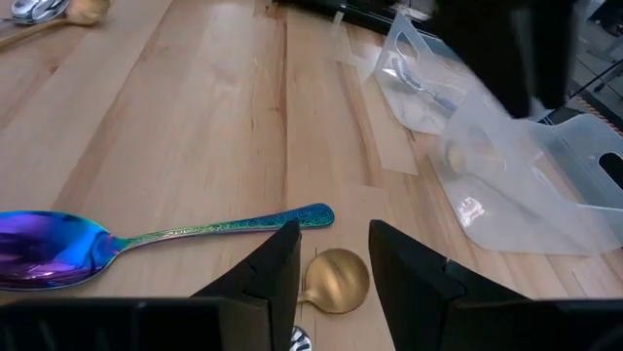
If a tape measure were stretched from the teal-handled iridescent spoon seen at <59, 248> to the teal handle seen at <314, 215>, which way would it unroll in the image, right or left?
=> right
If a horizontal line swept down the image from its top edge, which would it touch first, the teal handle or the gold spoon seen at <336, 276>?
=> the teal handle
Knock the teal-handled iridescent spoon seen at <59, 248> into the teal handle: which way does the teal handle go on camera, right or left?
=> right
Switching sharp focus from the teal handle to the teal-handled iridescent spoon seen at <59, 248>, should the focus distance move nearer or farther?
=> nearer
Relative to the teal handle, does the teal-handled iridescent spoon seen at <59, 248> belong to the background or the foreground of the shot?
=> the foreground
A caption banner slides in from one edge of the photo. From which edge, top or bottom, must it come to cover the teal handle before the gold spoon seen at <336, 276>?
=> top
